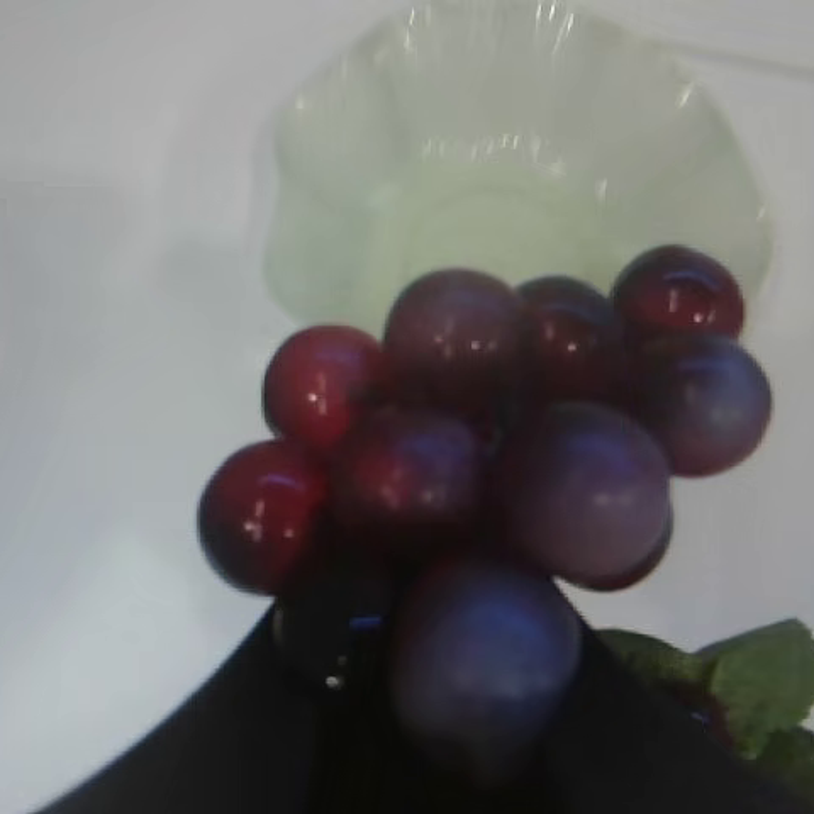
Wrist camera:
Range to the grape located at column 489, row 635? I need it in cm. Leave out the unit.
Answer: 8.1
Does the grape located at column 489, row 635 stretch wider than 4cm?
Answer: Nope
